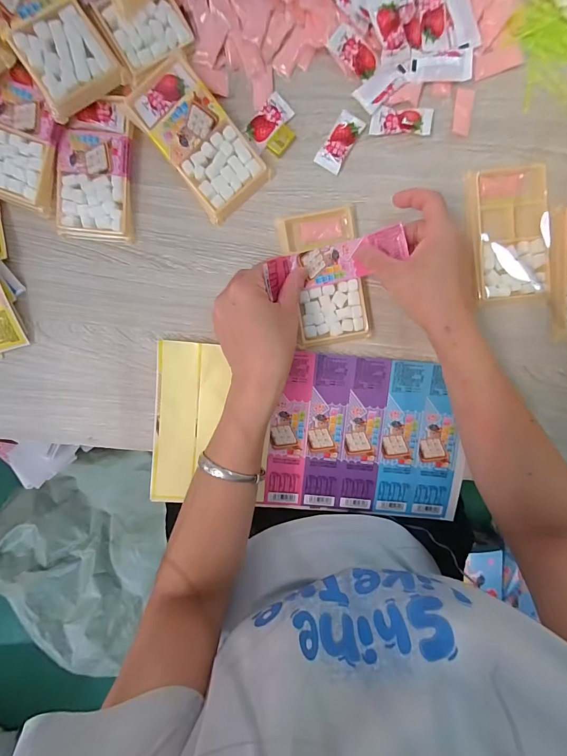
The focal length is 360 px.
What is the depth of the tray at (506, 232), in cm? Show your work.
Opposite edges: (504, 167), (513, 298)
Actual size ≈ 13.2 cm
Apparent size = √((513 - 504)² + (298 - 167)²) = 131 px
Depth = focal length × actual size / apparent size = 360 × 13.2 / 131 = 36.3 cm
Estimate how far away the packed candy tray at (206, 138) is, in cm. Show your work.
Opposite edges: (148, 76), (246, 201)
Actual size ≈ 15.1 cm
Apparent size = √((246 - 148)² + (201 - 76)²) = 159 px
Depth = focal length × actual size / apparent size = 360 × 15.1 / 159 = 34.2 cm
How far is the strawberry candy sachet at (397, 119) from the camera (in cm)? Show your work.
Opposite edges: (370, 121), (433, 121)
Actual size ≈ 6.1 cm
Apparent size = 433 - 370 = 63 px
Depth = focal length × actual size / apparent size = 360 × 6.1 / 63 = 34.9 cm
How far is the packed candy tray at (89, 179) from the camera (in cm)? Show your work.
Opposite edges: (109, 98), (108, 241)
Actual size ≈ 14.0 cm
Apparent size = √((109 - 108)² + (241 - 98)²) = 143 px
Depth = focal length × actual size / apparent size = 360 × 14.0 / 143 = 35.2 cm
